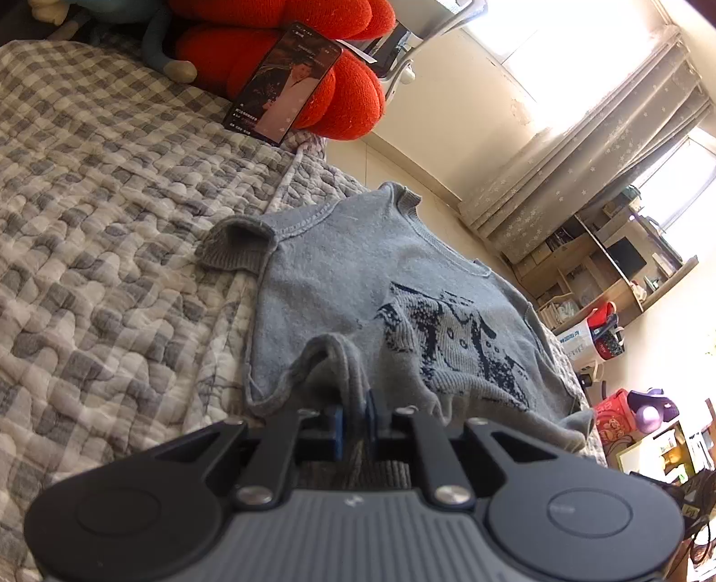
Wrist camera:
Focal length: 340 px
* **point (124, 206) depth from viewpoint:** 0.187 metres
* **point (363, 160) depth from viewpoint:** 1.839 metres
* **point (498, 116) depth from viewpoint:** 1.974 metres
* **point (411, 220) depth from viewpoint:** 0.439 metres
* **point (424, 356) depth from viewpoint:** 0.263 metres
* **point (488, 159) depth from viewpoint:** 2.175 metres
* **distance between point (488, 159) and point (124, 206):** 2.440 metres
